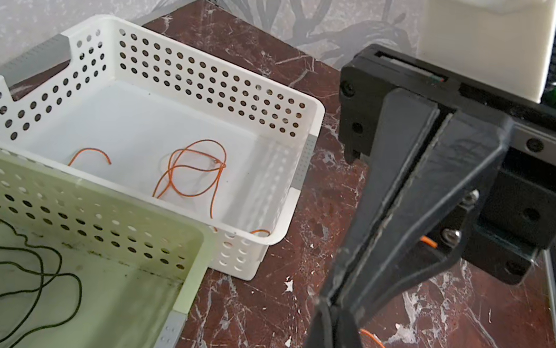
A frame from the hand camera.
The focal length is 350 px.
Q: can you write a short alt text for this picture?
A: a dark robot gripper beside two plastic baskets with thin cables inside, on a marbled tabletop.
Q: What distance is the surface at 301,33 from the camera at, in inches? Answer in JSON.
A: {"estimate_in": 29}
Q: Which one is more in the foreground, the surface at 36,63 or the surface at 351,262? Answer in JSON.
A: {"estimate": "surface at 351,262"}
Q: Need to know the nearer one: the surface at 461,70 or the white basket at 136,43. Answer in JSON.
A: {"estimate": "surface at 461,70"}
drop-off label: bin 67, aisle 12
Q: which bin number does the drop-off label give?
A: the label says bin 67.
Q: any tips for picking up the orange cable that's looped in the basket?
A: pinch one strand of the loop gently and lift slowly so it doesn't tangle or snag on the holes in the basket's side.
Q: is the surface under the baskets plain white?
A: no, it's a reddish-brown marbled surface with pale streaks.
